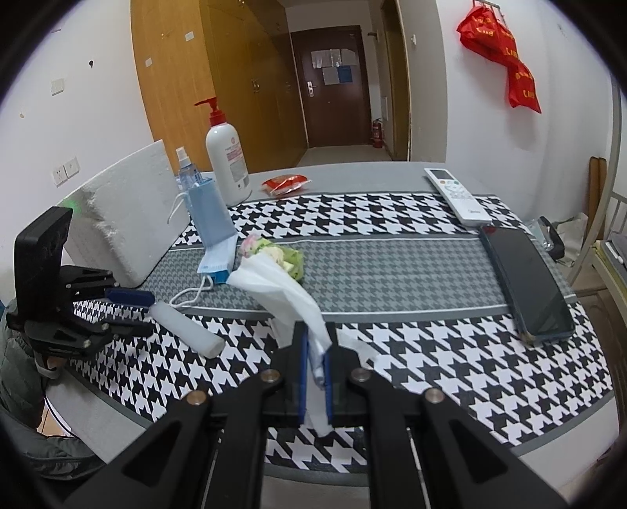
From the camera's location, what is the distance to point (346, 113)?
10.157 feet

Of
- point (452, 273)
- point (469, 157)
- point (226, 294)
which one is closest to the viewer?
point (452, 273)

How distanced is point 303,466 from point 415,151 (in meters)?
2.000

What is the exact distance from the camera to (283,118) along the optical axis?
229.0 centimetres

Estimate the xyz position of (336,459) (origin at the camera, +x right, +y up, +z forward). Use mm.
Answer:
(14, -117, 110)

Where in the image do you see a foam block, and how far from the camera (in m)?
[129,212], 0.240 m

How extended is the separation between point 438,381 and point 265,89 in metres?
2.446

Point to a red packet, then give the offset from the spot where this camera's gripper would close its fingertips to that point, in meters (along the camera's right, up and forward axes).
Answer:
[286, 183], offset (-0.046, 0.173, 0.248)

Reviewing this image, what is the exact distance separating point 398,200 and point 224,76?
152.2 cm

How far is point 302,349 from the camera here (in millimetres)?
94

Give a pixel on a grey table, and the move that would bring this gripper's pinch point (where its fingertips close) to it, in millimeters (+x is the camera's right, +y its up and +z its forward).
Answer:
[353, 172], offset (75, 218, 307)

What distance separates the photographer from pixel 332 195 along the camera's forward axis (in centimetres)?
37.1

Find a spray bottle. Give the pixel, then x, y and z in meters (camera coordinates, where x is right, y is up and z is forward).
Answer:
(186, 168), at (-0.245, 0.188, 0.389)

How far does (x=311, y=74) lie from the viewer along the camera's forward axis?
2724 millimetres

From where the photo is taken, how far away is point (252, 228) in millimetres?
327

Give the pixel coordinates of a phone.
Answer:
(525,282)

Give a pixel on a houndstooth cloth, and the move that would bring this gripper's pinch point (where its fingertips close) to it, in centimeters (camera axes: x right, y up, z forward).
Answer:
(431,352), offset (8.6, -2.8, 2.6)

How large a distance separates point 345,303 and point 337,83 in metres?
3.777

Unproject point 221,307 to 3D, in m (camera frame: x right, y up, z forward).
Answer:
(-0.090, -0.040, 0.220)

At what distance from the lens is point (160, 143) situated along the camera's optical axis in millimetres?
279

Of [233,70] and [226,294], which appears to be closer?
[226,294]

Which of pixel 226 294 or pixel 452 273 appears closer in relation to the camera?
pixel 452 273

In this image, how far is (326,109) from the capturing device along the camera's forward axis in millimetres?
3092
